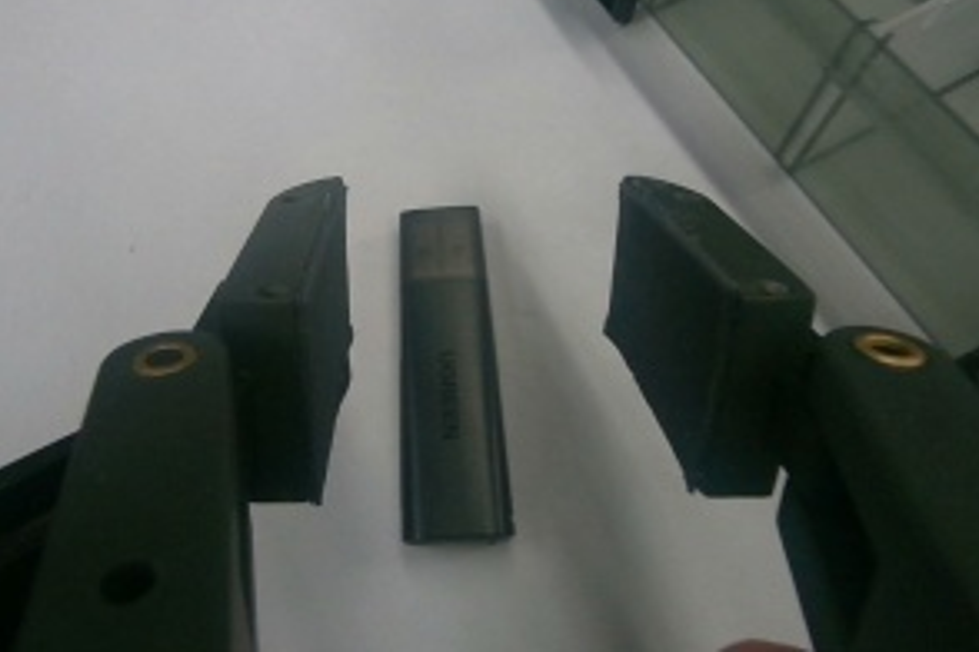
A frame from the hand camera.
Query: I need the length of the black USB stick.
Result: 0.06 m
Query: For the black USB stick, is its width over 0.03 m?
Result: no
